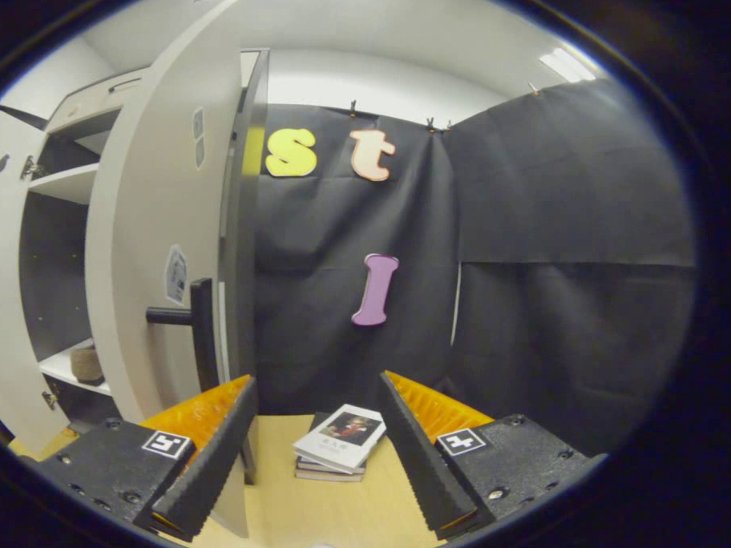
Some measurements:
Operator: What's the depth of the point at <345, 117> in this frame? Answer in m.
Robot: The camera is 0.919 m from the point at <345, 117>.
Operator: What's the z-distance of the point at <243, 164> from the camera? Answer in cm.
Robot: Roughly 29.2 cm from the viewpoint.
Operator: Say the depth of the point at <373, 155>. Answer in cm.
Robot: 94.9 cm from the camera.
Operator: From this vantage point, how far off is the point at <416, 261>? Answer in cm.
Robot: About 101.8 cm from the camera.
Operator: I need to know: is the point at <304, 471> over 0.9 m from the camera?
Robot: no
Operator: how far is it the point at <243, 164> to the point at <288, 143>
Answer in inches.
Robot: I'd say 27.6 in.
